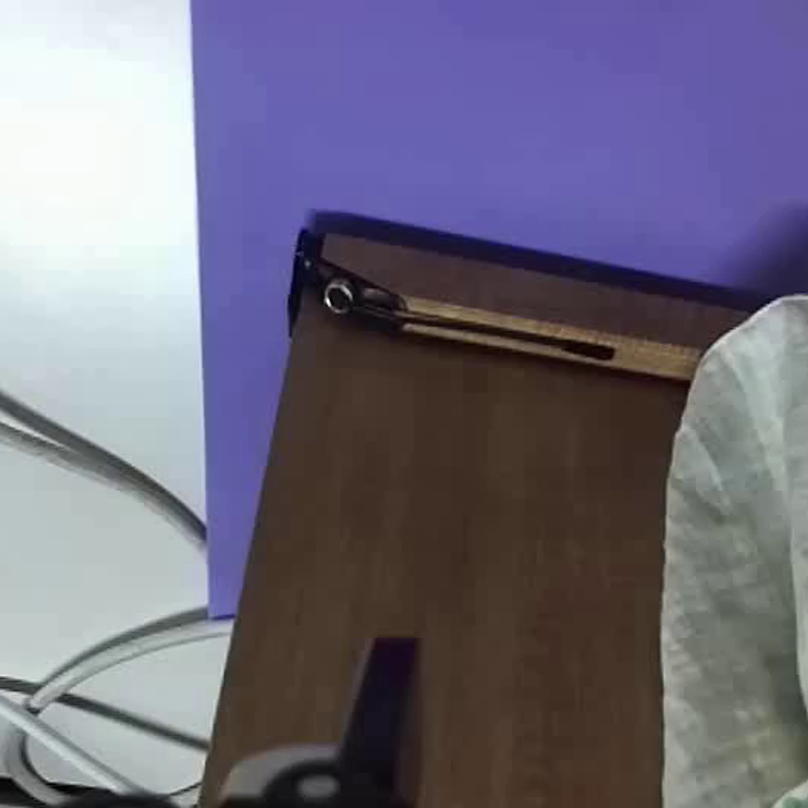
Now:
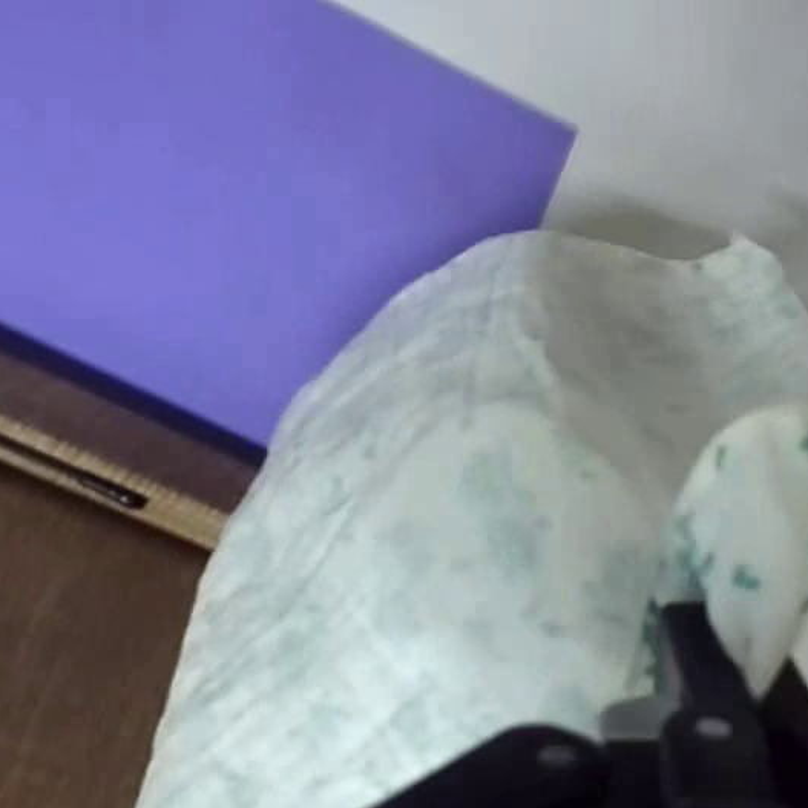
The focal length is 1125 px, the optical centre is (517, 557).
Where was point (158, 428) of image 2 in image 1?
[599, 286]
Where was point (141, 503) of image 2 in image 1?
[611, 354]
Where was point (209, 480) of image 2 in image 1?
[652, 322]
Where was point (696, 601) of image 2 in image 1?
moved
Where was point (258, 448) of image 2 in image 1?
[674, 279]
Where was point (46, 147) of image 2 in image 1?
[468, 79]
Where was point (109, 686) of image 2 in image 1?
[638, 502]
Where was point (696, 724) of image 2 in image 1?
on the gripper
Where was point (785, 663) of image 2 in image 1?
on the gripper
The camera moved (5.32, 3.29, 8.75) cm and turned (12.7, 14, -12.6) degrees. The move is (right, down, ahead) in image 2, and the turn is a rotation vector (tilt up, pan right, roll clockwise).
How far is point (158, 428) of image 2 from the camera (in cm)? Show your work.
Match in image 1: (599, 286)
Lens distortion: small
With the camera's turn undone = (599, 286) rotated by (-12.7, -14, 12.6) degrees = (354, 532)
Disparity in x = 354 - 158 = 196 px
Pixels from centre = 354 - 517 = -163 px
Depth = (focal length * move right - pixels from centre * move ahead) / disparity = (1125 * 5.32 - (-163) * 8.75) / 196 = (5985 - (-1426.25)) / 196 = 7411.25 / 196 = 37.8 cm
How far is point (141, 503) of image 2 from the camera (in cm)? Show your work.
Match in image 1: (611, 354)
Lens distortion: small
With the camera's turn undone = (611, 354) rotated by (-12.7, -14, 12.6) degrees = (351, 599)
Disparity in x = 351 - 141 = 210 px
Pixels from centre = 351 - 517 = -166 px
Depth = (focal length * move right - pixels from centre * move ahead) / disparity = (1125 * 5.32 - (-166) * 8.75) / 210 = (5985 - (-1452.5)) / 210 = 7437.5 / 210 = 35.4 cm
